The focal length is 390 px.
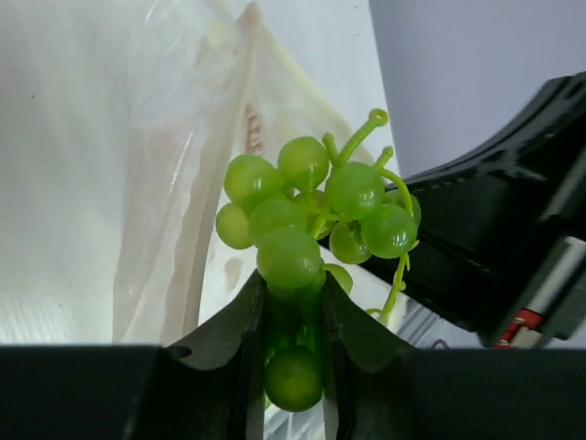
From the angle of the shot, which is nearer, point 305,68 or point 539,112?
point 539,112

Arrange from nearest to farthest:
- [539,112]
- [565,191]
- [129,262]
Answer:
1. [565,191]
2. [539,112]
3. [129,262]

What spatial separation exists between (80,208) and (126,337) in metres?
0.11

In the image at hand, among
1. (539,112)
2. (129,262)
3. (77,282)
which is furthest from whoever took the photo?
(129,262)

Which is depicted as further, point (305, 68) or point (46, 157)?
point (305, 68)

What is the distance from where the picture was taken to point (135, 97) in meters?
0.35

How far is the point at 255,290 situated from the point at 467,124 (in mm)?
680

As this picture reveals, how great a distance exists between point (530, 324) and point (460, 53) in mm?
653

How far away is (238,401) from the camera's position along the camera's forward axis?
0.08 m

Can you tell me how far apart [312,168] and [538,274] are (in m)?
0.09

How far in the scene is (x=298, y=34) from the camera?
0.52 m

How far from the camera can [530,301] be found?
133mm

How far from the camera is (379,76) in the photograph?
0.67 meters

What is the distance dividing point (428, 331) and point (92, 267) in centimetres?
63.6

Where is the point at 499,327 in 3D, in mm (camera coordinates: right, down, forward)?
(75, 39, 138)

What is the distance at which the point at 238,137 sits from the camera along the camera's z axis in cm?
42.6

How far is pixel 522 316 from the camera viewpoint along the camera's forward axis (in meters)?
0.14

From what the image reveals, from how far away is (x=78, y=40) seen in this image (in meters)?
0.32

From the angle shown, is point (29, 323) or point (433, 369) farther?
point (29, 323)

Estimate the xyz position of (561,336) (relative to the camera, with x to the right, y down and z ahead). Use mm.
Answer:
(94, 41, 132)

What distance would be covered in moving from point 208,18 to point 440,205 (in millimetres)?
358

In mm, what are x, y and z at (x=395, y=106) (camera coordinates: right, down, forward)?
(199, -219, 759)

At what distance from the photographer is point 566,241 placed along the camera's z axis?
126 mm
